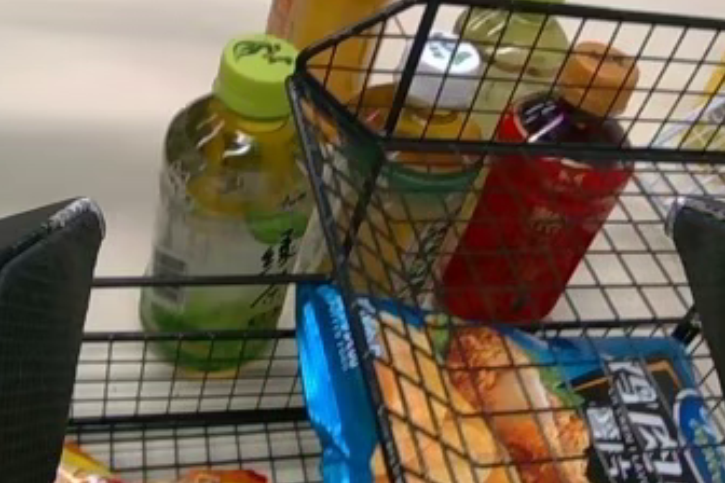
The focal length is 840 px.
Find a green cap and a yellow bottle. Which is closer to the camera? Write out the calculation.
Green cap: pixel (253, 67), depth ≈ 28.1 cm
Yellow bottle: pixel (536, 54), depth ≈ 33.0 cm
Comparison: 28.1 < 33.0
Closer: green cap
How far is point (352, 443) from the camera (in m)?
0.278
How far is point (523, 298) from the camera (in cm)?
37.8
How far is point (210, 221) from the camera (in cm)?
30.2
